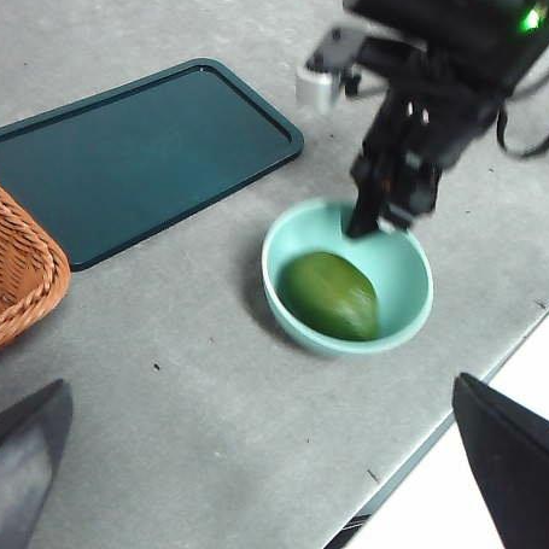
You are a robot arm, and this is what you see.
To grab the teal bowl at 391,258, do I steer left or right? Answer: right
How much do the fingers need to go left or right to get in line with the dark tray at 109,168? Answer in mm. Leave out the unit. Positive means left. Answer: 137
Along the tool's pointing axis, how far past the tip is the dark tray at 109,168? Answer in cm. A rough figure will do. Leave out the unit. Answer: 37
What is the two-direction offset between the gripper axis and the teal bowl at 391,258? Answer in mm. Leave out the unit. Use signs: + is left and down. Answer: -94, 72
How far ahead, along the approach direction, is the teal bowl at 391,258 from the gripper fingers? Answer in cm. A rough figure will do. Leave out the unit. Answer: 28
